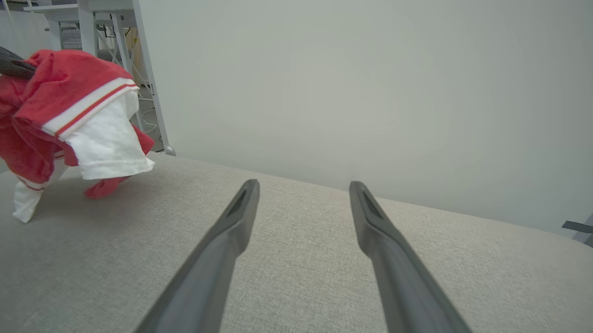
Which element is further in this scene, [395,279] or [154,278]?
[154,278]

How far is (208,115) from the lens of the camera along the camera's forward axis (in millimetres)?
686

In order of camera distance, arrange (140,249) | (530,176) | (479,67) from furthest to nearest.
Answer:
1. (530,176)
2. (479,67)
3. (140,249)

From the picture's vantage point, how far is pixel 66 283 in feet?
0.685

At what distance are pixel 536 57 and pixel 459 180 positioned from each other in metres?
0.269

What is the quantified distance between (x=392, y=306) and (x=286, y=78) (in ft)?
1.818

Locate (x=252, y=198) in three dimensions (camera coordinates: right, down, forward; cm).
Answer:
(-1.8, 1.4, 9.6)

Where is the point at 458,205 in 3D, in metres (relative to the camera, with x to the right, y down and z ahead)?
(0.390, 0.095, 0.537)

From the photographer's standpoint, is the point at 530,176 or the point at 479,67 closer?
the point at 479,67

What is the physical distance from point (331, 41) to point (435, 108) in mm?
261

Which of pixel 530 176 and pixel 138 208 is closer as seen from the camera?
pixel 138 208

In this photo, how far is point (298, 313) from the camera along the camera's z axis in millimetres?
200

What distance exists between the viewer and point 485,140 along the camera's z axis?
0.463m

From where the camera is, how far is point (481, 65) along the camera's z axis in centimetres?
41.4

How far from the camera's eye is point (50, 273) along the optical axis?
21.7cm

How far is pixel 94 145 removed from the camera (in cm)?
22.2

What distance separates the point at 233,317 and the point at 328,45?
50.8 cm

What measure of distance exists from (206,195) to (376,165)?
1.329 feet

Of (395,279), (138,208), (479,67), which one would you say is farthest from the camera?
(479,67)

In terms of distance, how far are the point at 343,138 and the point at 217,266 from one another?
1.735 feet

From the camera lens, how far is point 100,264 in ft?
0.756

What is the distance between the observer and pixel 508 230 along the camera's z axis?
33.7 centimetres

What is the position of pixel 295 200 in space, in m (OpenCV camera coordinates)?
(0.000, 0.056, 0.359)
